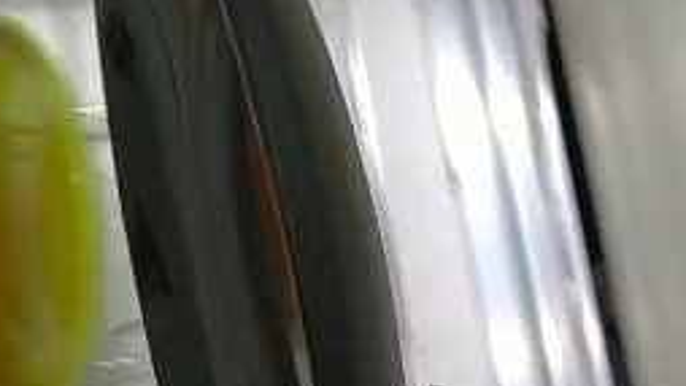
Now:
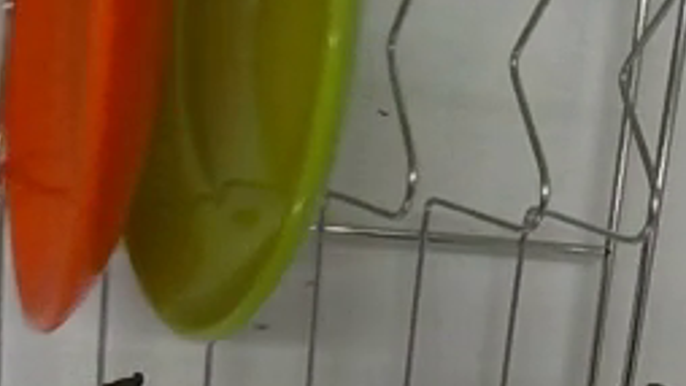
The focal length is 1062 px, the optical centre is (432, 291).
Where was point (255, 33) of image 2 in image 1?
[38, 215]
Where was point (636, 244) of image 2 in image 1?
hidden
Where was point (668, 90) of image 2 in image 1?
hidden
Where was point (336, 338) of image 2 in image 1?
out of view
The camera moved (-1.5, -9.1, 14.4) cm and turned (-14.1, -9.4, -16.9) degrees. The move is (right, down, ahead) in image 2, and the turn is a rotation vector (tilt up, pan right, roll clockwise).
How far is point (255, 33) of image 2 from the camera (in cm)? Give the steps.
Match in image 1: (38, 215)
Lens distortion: small
Without the rotation = (38, 215) rotated by (14.1, 9.4, 16.9) degrees = (285, -136)
Disparity in y = -136 - 33 = -169 px
Pixels from centre = -136 - 291 = -427 px
Depth = (focal length * move down - pixels from centre * move ahead) / disparity = (1062 * (-9.1) - (-427) * 14.4) / (-169) = (-9664.2 - (-6148.8)) / (-169) = -3515.4 / (-169) = 20.8 cm
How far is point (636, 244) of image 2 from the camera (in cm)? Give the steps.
Match in image 1: hidden, so can't triangulate
Depth ~ 34.9 cm
